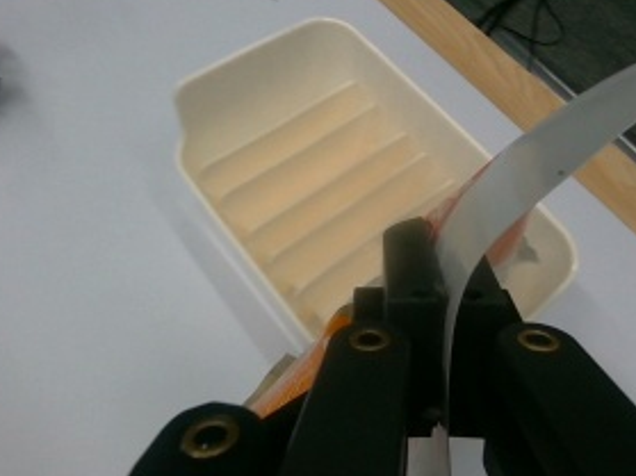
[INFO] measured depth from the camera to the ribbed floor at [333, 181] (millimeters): 322
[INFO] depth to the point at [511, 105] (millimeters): 452
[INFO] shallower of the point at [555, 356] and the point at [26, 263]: point at [555, 356]
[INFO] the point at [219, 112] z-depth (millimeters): 337
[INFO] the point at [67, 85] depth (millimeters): 427
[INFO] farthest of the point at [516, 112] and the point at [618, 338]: point at [516, 112]
